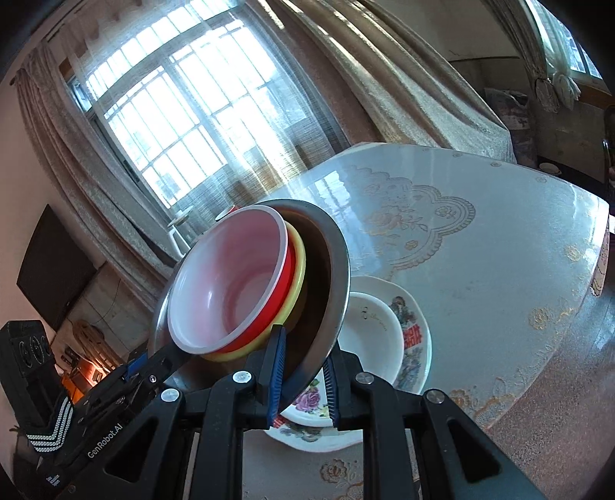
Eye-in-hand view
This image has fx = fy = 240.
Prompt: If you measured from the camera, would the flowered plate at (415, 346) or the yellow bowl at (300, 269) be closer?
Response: The yellow bowl

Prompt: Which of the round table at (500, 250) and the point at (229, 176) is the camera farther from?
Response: The point at (229, 176)

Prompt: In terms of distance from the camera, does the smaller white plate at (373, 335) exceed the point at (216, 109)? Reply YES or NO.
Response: NO

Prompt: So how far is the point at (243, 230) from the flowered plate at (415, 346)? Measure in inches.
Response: Approx. 6.8in

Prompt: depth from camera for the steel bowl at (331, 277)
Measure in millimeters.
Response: Approx. 122mm

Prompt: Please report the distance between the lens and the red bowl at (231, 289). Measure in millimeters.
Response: Approx. 196mm

